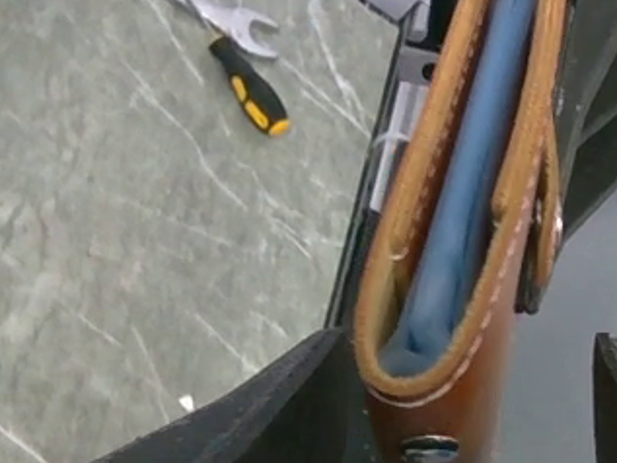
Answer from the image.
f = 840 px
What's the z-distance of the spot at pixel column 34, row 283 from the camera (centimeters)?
52.1 centimeters or so.
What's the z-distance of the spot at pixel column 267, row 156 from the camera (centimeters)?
65.0 centimeters or so.
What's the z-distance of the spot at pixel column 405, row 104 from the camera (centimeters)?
75.6 centimeters or so.
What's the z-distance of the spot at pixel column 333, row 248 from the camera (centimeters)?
64.0 centimeters or so.
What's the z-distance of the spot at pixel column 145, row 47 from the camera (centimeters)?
64.2 centimeters or so.
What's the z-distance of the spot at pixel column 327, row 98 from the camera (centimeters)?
71.2 centimeters or so.
